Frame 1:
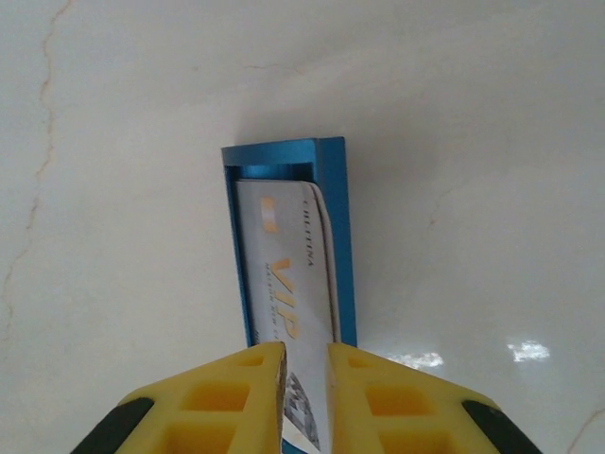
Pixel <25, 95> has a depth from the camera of 165mm.
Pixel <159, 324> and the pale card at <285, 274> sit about 93mm from each other.
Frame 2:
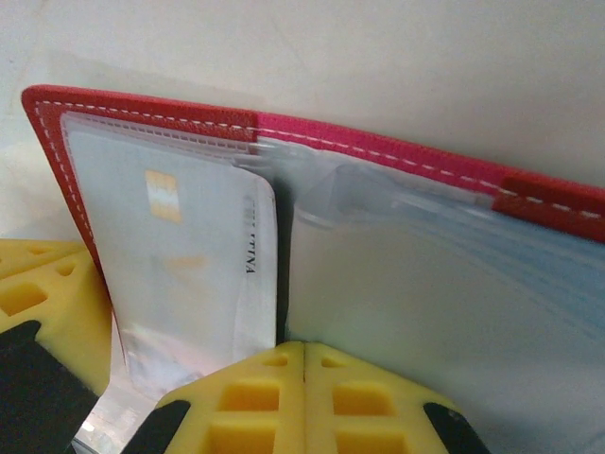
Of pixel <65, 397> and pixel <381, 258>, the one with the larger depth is pixel <65, 397>.
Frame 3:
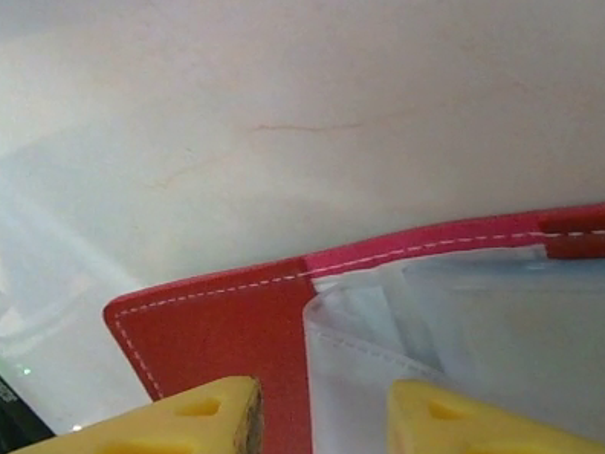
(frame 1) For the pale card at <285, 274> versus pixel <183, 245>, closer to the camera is the pale card at <285, 274>.
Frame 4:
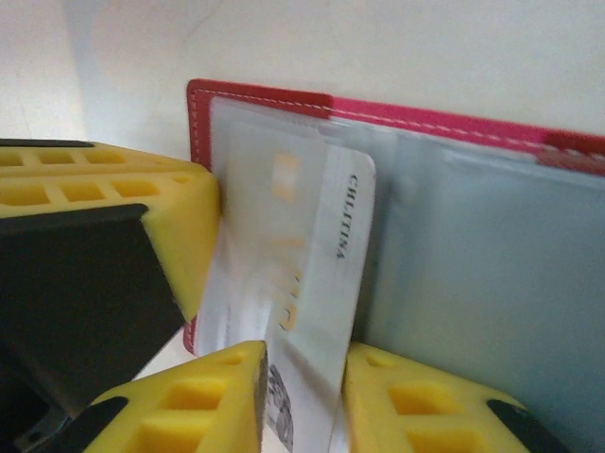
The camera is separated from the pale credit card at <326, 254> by 84mm.
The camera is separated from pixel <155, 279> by 87mm.
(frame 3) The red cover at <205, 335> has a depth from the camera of 149mm.
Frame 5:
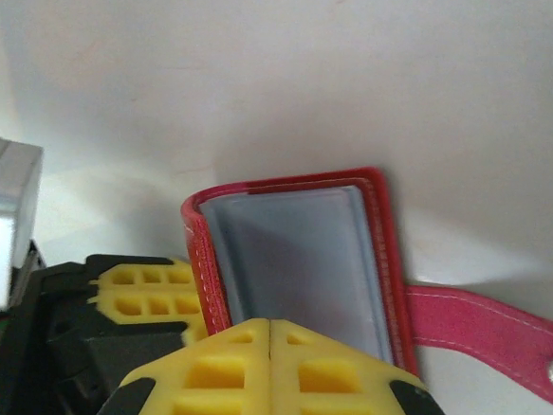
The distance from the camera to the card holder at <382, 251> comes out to 120mm.
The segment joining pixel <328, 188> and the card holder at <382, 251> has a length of 27mm.
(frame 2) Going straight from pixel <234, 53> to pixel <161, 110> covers 19mm.
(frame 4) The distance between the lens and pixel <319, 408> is 89mm.
